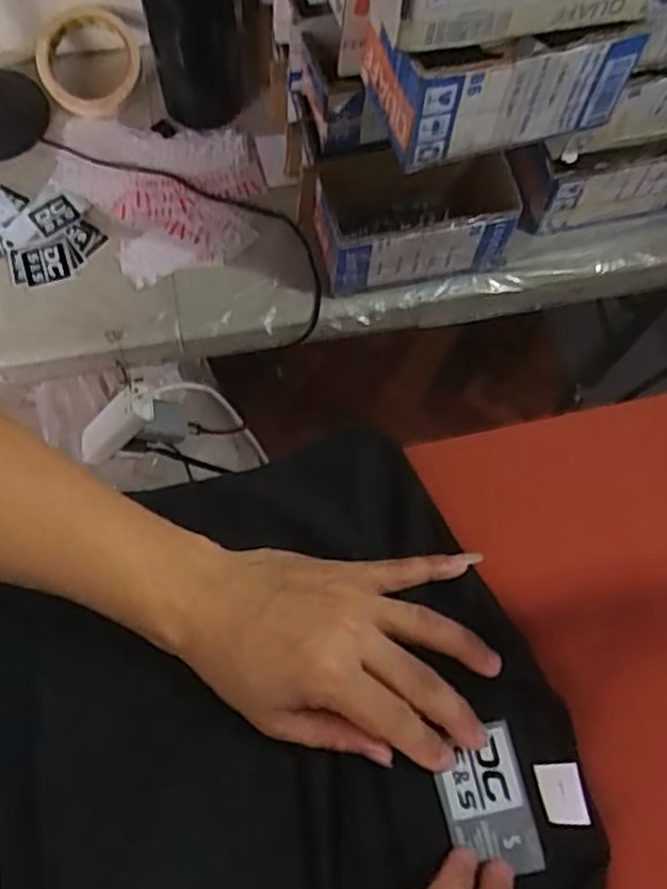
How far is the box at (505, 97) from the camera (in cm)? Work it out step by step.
Opposite edges: (361, 64), (636, 64)
Physical size ~ 17.4 cm
Size in the image = 636 - 361 = 275 px
Focal length ~ 700 px
Distance from the camera = focal length * physical size / size in the image = 700 * 17.4 / 275 = 44.3 cm
